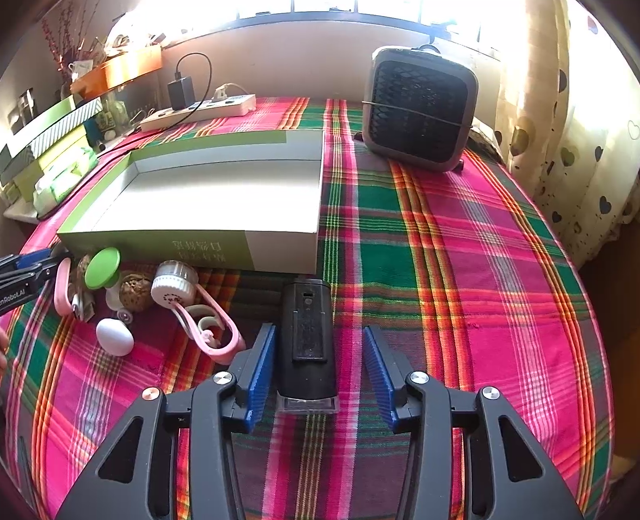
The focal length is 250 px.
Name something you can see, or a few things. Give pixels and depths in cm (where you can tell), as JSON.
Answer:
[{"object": "white power strip", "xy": [199, 110], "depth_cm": 35.9}, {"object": "pink clip", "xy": [217, 332]}, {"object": "bench", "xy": [461, 247], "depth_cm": 17.2}, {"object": "white round cap", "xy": [174, 290], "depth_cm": 11.4}, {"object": "open cardboard box", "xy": [275, 249], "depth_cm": 13.0}, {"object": "walnut", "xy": [134, 294], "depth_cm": 11.3}]

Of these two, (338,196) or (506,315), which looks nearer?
(506,315)

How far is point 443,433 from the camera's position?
48mm

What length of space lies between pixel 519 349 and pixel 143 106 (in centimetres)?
82.8

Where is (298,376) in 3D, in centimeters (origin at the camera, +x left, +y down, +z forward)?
(1.0, 5.1, 10.0)

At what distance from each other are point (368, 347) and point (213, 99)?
0.495 m

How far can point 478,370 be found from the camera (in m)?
0.111

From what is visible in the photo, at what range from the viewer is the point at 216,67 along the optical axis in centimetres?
44.1

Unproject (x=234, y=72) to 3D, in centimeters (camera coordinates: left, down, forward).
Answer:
(20.7, -46.1, 45.2)

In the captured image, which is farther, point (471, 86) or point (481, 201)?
point (481, 201)

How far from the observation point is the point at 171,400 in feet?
0.205

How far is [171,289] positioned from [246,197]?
11.1 centimetres

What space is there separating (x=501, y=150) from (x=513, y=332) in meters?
0.396

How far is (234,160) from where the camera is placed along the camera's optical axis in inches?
9.37

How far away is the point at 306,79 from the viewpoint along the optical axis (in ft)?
1.507

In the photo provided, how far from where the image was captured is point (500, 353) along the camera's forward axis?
116mm

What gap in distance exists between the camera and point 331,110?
391 millimetres

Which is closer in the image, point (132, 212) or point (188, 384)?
point (188, 384)
